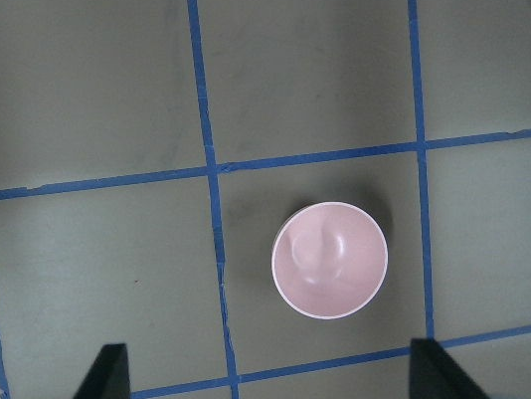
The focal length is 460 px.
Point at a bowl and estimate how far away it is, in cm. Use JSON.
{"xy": [329, 260], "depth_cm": 51.1}
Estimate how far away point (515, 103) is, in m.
0.522
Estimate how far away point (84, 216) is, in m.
0.477
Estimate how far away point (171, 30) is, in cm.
46.9
